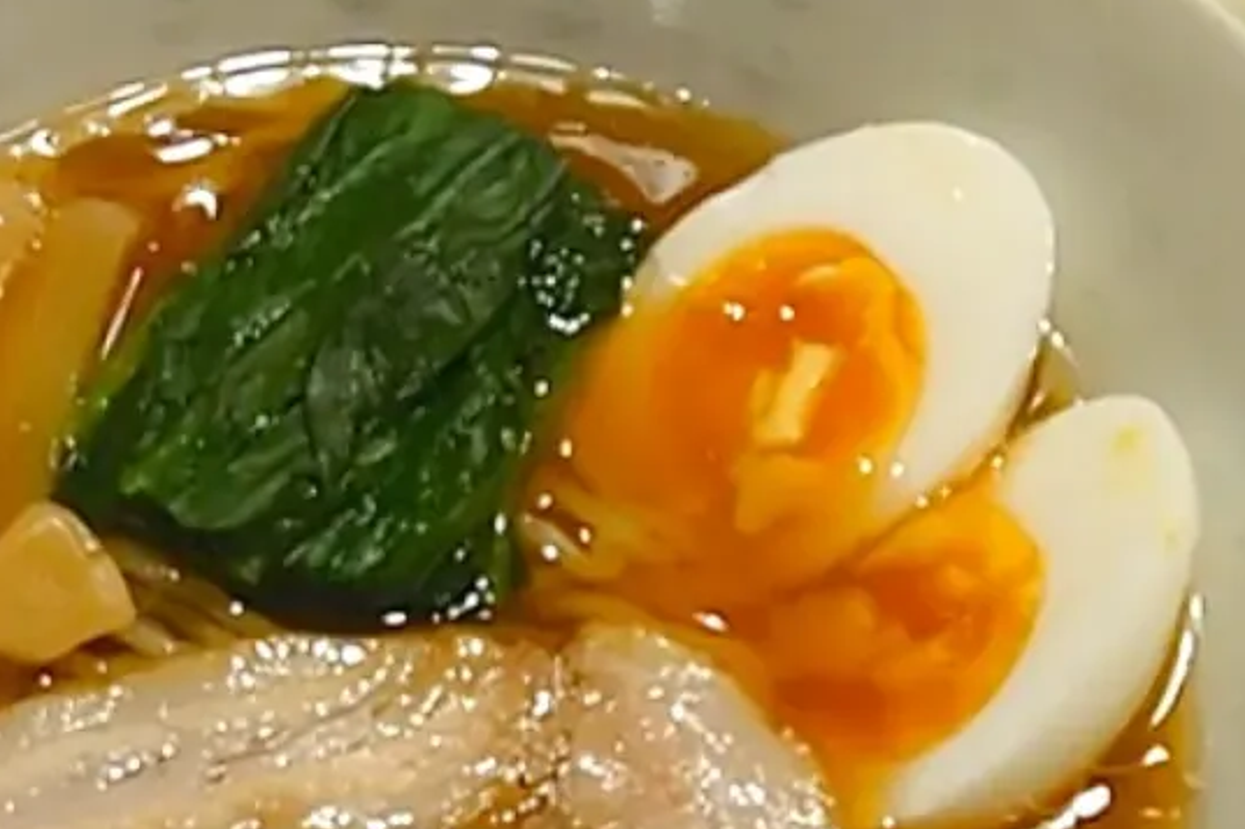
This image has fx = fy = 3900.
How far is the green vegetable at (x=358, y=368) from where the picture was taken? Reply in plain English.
The camera's distance to the green vegetable at (x=358, y=368) comes out to 0.354 metres.
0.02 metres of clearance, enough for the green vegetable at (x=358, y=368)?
Nope.
